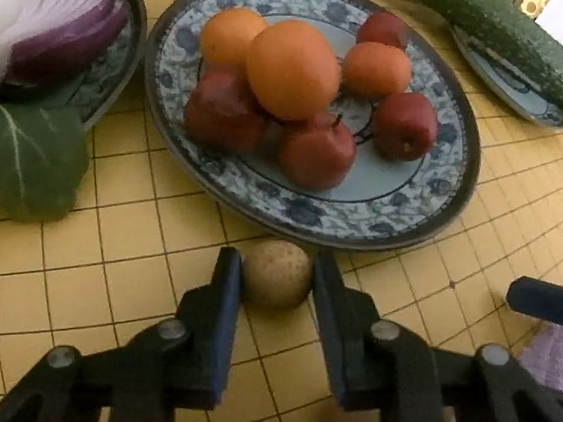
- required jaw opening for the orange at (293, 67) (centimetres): 3
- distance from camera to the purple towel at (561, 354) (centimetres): 13
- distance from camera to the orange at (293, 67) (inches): 4
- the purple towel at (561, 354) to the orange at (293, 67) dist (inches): 8
